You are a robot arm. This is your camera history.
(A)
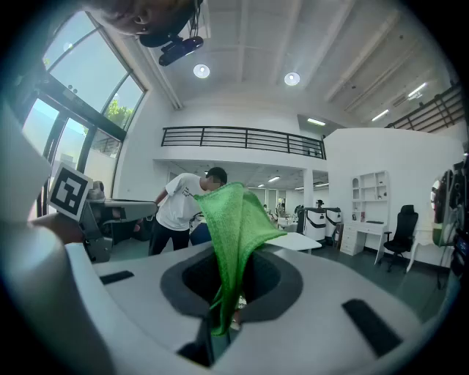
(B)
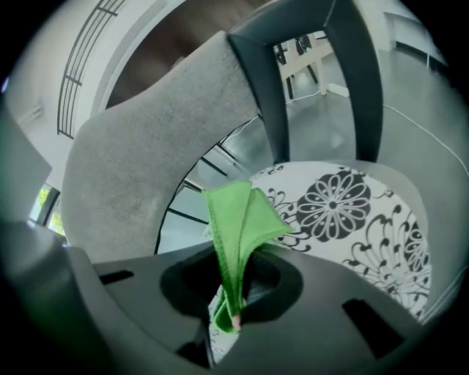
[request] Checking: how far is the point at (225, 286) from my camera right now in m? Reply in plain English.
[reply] The z-distance from the camera to the point at (225, 286) is 0.10 meters.
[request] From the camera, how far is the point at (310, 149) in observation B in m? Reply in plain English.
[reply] The range from the camera to the point at (310, 149) in observation B is 0.59 meters.
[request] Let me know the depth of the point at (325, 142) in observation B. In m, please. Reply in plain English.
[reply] Seen from the camera, the point at (325, 142) in observation B lies at a depth of 0.53 meters.
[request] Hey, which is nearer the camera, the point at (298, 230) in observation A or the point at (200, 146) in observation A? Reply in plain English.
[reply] From the camera's viewpoint, the closer of the point at (298, 230) in observation A and the point at (200, 146) in observation A is the point at (298, 230) in observation A.
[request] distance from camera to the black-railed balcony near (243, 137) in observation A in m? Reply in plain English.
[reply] The distance between the lens and the black-railed balcony near (243, 137) in observation A is 3.48 meters.
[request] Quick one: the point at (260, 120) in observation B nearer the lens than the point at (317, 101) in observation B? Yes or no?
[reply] no
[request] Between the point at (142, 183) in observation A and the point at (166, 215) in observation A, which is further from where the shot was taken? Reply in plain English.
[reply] From the camera's viewpoint, the farther of the point at (166, 215) in observation A and the point at (142, 183) in observation A is the point at (142, 183) in observation A.
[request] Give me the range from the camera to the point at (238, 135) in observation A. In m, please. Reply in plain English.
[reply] The estimated depth of the point at (238, 135) in observation A from the camera is 3.50 meters.
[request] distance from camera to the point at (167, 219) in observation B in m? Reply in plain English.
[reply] The distance between the camera and the point at (167, 219) in observation B comes out to 1.59 meters.
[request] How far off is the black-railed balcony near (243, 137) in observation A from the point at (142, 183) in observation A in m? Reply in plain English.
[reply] The Euclidean distance from the point at (142, 183) in observation A to the black-railed balcony near (243, 137) in observation A measures 3.54 meters.
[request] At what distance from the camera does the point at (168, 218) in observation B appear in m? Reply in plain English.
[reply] Relative to the camera, the point at (168, 218) in observation B sits at a depth of 1.55 meters.
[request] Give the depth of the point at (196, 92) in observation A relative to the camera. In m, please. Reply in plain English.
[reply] The distance from the camera to the point at (196, 92) in observation A is 3.46 meters.
